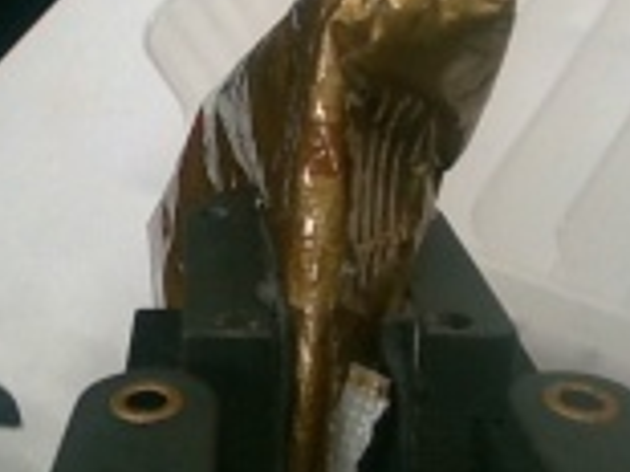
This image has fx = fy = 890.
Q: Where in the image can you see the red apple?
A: I don't see the red apple anywhere in the frame.
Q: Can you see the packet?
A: yes
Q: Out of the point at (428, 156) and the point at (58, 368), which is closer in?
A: the point at (428, 156)
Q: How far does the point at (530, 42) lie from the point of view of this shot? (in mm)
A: approximately 360mm
